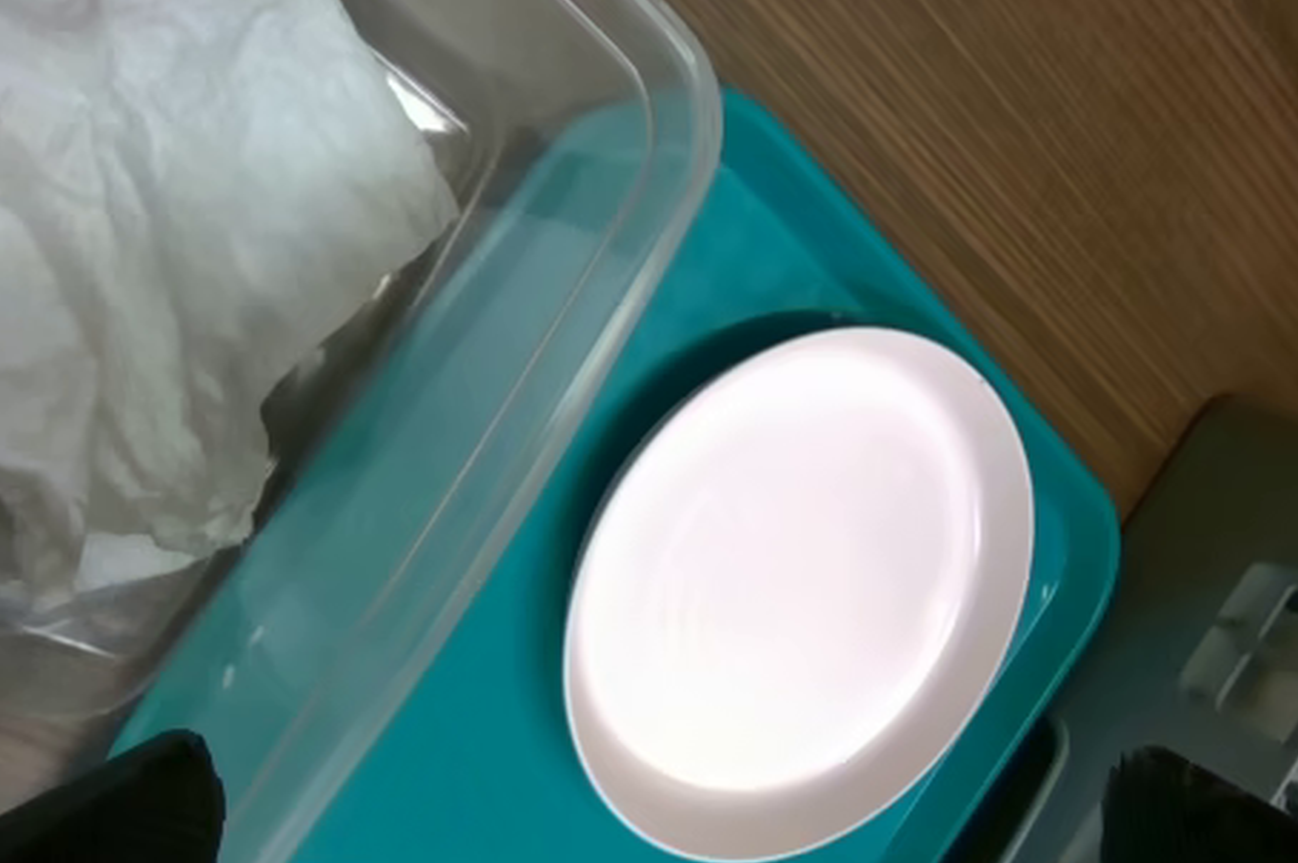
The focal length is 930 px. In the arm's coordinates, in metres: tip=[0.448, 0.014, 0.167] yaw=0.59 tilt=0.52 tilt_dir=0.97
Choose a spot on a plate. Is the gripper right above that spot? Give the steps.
Plate: pixel (807, 564)
Spot straight below the gripper: (356, 435)
Error right in the picture ≈ 0.146 m
Error up in the picture ≈ -0.063 m
Picture right, in the arm's axes = (cos(yaw), sin(yaw)) = (cos(0.59), sin(0.59)) = (0.831, 0.556)
Picture up, in the arm's axes = (-sin(yaw), cos(yaw)) = (-0.556, 0.831)
Move = error right * picture right + error up * picture up = 0.146 * (0.831, 0.556) + (-0.063) * (-0.556, 0.831) = (0.156, 0.029) m
Target = tip + move = (0.448, 0.014) + (0.156, 0.029) = (0.604, 0.043) m
Distance to move = sqrt(0.156^2 + 0.029^2) = 0.159 m
Lined up (within 0.02 m)? 0.159 >= 0.02, so no
